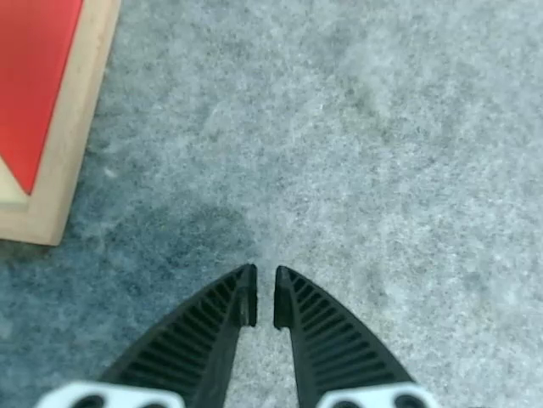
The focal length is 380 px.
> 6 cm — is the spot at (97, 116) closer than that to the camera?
no
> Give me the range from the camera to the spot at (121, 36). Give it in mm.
145 mm
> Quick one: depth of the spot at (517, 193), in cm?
16 cm
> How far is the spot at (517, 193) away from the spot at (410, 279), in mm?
59 mm
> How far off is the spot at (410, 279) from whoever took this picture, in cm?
14 cm
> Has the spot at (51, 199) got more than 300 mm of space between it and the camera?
no
